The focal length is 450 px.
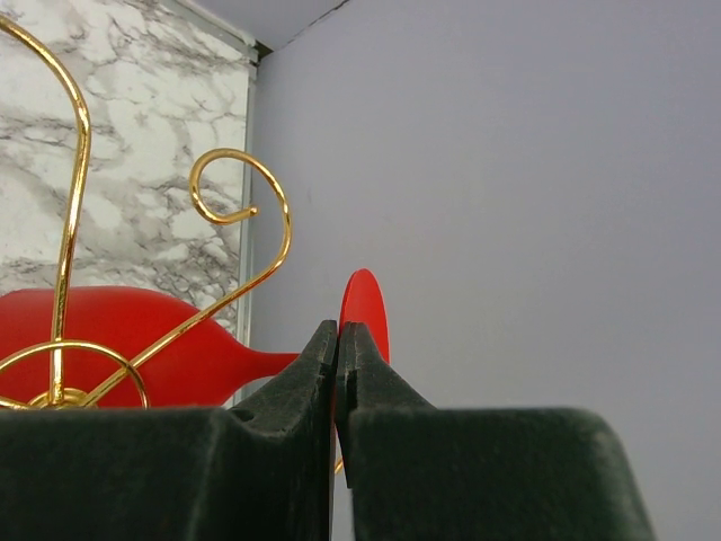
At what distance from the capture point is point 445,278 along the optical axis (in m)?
0.450

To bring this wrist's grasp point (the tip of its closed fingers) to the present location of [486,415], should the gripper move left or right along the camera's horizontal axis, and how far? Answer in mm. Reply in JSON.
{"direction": "right", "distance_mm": 16}

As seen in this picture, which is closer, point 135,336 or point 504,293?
point 135,336

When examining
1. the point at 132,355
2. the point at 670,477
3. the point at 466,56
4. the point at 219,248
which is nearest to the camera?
the point at 132,355

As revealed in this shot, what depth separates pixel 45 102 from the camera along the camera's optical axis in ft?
1.412

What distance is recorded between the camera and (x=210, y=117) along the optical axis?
577 millimetres

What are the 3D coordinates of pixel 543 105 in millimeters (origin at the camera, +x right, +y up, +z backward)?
(167, 154, -406)

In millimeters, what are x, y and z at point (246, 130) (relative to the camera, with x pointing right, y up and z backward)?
(-164, 201, -623)

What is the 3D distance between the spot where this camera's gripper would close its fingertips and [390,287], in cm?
34.6

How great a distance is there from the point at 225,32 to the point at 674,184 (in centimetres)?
58.6

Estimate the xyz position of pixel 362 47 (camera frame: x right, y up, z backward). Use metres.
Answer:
(-0.001, 0.290, -0.569)

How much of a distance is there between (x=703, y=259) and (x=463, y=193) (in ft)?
0.684

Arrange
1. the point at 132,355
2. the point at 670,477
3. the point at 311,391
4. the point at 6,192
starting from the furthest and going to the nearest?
the point at 6,192, the point at 670,477, the point at 132,355, the point at 311,391

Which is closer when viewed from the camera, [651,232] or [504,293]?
[651,232]

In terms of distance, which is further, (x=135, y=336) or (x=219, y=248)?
(x=219, y=248)

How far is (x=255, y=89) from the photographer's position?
2.169 ft

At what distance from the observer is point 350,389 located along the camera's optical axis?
87 mm

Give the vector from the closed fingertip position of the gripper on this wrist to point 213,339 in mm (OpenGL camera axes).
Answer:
(-55, -10, -36)

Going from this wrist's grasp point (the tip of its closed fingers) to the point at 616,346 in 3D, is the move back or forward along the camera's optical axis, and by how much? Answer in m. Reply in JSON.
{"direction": "forward", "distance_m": 0.194}

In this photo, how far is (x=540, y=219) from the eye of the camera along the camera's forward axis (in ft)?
1.295

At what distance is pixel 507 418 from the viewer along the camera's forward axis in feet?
0.112

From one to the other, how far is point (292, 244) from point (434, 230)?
0.220 m

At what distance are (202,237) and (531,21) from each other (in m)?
0.431

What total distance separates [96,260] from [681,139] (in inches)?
21.00

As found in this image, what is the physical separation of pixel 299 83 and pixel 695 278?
0.542m

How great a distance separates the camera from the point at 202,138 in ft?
1.852

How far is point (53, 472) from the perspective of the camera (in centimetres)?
3.1
